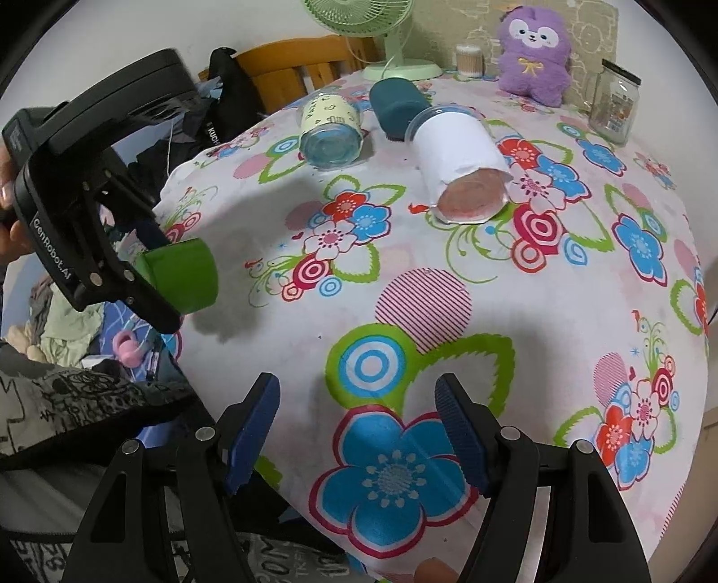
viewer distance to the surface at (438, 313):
16.5 cm.
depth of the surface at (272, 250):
21.9 cm.
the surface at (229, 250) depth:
23.2 cm.
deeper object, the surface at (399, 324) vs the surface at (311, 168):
The surface at (311, 168).
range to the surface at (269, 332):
18.1 cm.
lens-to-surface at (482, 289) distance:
16.6 cm.
